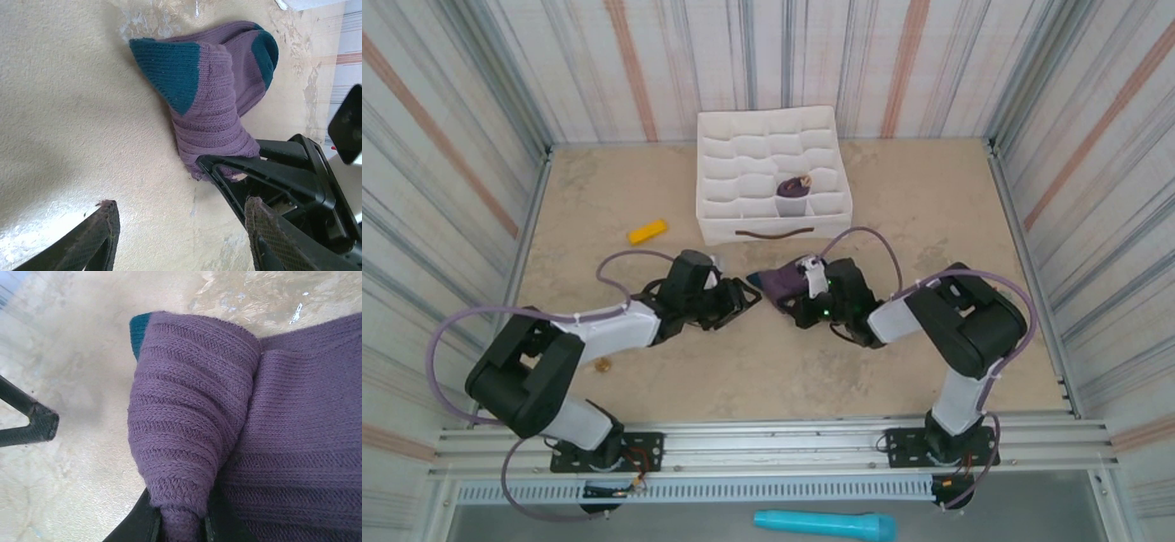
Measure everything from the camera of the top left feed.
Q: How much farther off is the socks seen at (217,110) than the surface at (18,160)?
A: Roughly 4.1 centimeters.
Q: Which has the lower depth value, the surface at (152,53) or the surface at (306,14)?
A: The surface at (152,53).
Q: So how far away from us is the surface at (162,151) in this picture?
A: Roughly 15.3 centimeters.
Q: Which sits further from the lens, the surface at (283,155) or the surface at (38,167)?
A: The surface at (283,155).
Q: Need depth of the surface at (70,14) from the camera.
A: Roughly 10.0 centimeters.
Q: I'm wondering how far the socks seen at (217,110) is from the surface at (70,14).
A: Roughly 9.0 centimeters.
